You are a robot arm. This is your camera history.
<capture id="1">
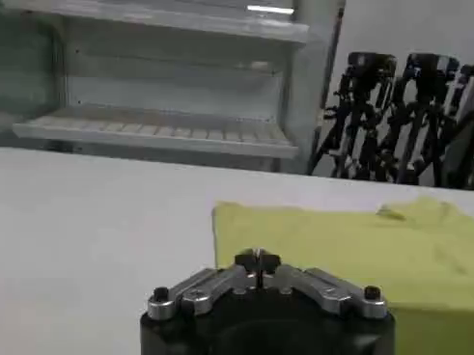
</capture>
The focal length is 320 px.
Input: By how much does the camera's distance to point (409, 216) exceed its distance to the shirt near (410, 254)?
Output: Point (409, 216) is more remote from the camera than the shirt near (410, 254) by 102 mm.
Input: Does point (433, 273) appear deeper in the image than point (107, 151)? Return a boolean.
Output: false
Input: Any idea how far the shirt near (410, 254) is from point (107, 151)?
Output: In the real scene, the shirt near (410, 254) and point (107, 151) are separated by 1097 mm, point to point.
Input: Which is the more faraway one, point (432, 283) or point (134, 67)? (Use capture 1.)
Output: Of point (432, 283) and point (134, 67), the one sitting further away is point (134, 67).
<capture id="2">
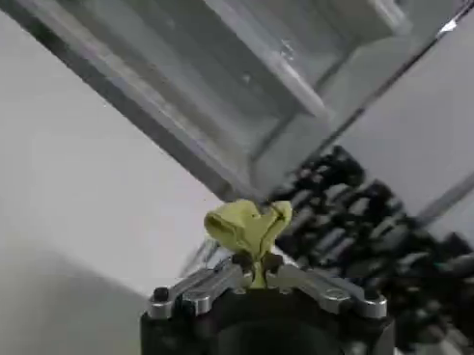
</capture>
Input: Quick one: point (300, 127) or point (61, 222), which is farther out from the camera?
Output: Between point (61, 222) and point (300, 127), the more distant from the lens is point (300, 127).
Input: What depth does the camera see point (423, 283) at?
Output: Seen from the camera, point (423, 283) lies at a depth of 1499 mm.
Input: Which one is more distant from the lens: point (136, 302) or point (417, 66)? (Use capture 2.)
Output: Seen from the camera, of point (136, 302) and point (417, 66) the further one is point (417, 66).
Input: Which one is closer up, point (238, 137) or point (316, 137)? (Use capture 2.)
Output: Depth-wise, of point (238, 137) and point (316, 137), the nearer is point (316, 137).
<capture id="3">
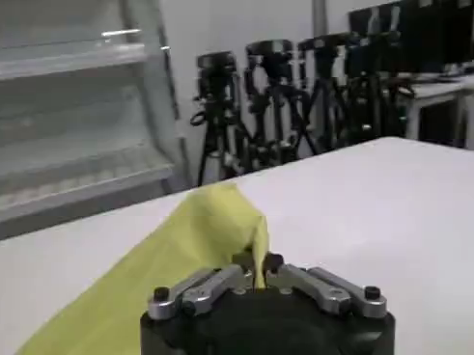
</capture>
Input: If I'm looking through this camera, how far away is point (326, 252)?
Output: The camera is separated from point (326, 252) by 386 mm.
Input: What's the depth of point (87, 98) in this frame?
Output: The camera is separated from point (87, 98) by 1213 mm.
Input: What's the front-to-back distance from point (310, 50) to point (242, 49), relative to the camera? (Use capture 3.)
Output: The depth gap between point (310, 50) and the farther point (242, 49) is 223 mm.
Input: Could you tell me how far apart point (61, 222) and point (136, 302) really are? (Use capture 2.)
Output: Point (136, 302) lies at a distance from point (61, 222) of about 108 mm.
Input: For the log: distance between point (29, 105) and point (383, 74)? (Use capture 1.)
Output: Taking depth into account, point (29, 105) and point (383, 74) are 1187 mm apart.
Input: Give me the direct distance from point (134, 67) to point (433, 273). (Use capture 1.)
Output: The vector from point (134, 67) to point (433, 273) has a length of 1236 mm.
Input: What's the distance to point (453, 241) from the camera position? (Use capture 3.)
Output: Point (453, 241) is at a depth of 375 mm.
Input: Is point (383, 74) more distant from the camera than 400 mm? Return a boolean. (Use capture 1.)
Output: true
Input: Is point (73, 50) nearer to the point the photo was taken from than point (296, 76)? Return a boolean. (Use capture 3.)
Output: true
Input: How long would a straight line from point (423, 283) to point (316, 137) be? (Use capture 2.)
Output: Between point (423, 283) and point (316, 137), the distance is 1012 mm.
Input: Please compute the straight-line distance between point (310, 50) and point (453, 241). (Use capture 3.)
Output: The straight-line distance between point (310, 50) and point (453, 241) is 1257 mm.
